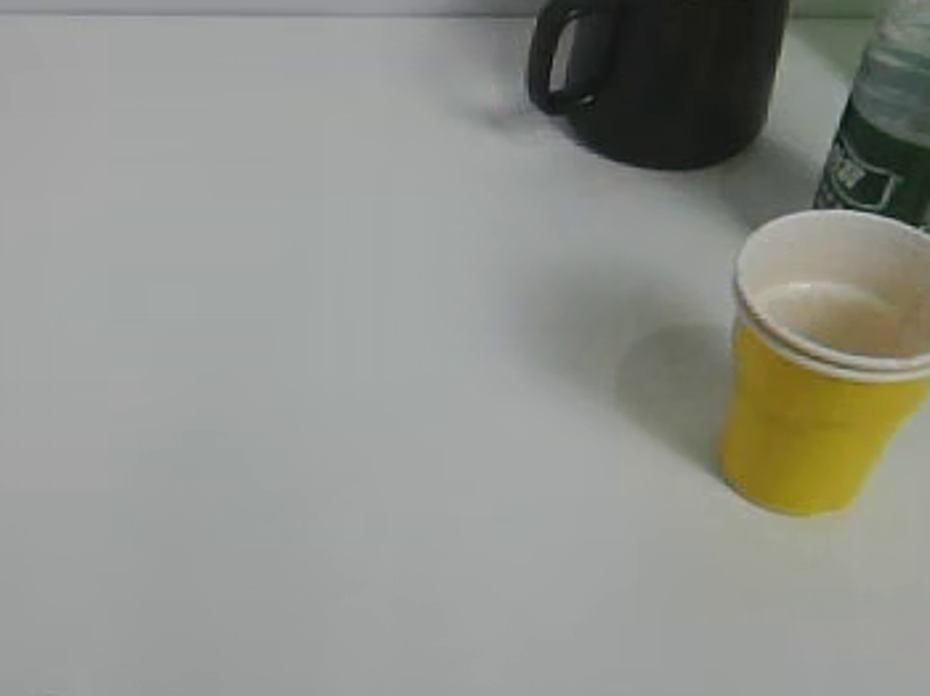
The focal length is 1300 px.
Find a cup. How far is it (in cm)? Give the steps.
Position in the image: (859, 309)
Endpoints: (840, 507), (865, 213)
Size in pixels = √((865 − 840)² + (507 − 213)²) = 295 px
Physical size ≈ 9.7 cm
Depth = focal length × physical size / size in pixels = 1300 × 9.7 / 295 = 42.7 cm
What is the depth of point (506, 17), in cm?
67.9
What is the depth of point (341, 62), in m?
0.652
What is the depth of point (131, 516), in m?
0.449
